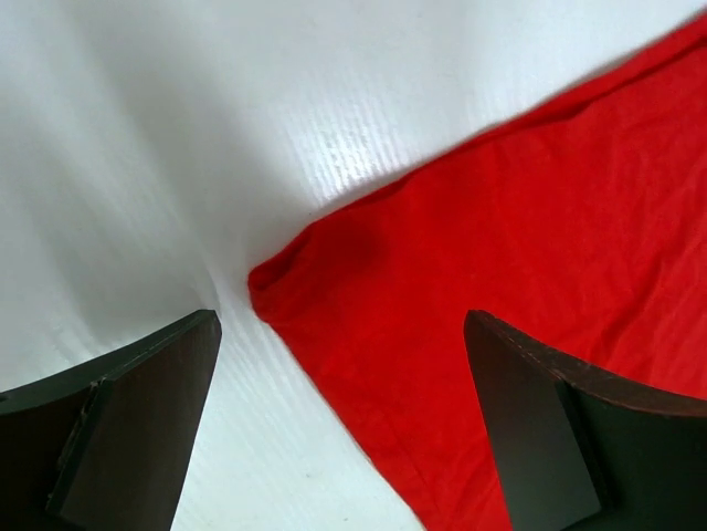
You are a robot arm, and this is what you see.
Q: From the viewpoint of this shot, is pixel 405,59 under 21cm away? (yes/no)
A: yes
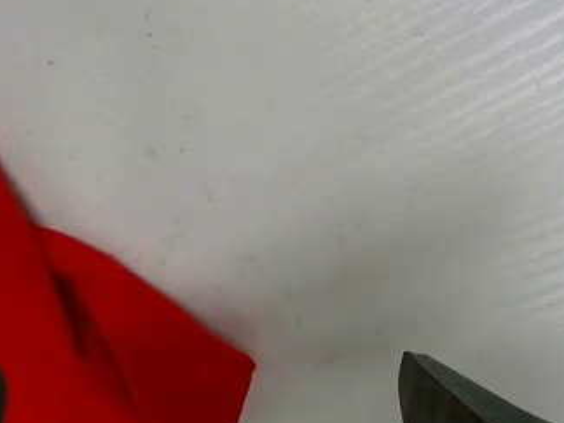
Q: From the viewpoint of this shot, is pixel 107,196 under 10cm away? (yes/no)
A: no
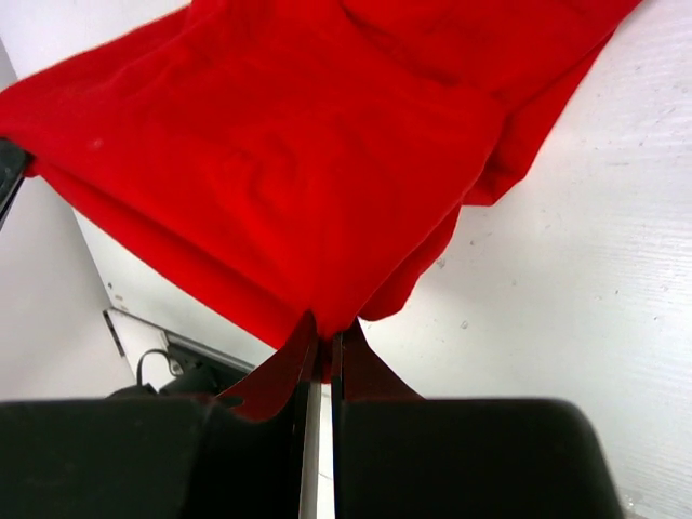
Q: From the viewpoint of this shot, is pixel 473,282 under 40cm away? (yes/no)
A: yes
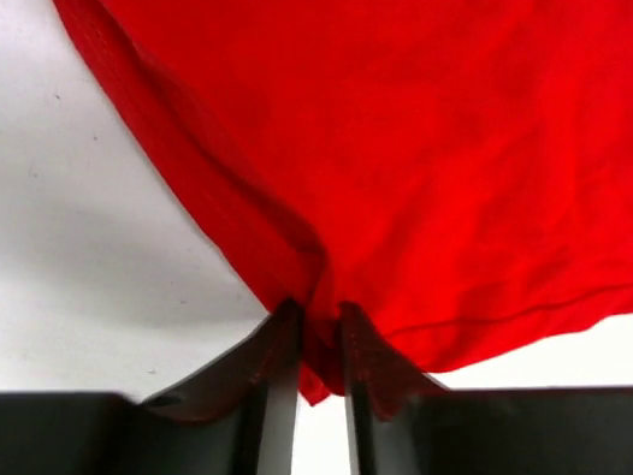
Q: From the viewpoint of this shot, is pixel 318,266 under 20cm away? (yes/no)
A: yes
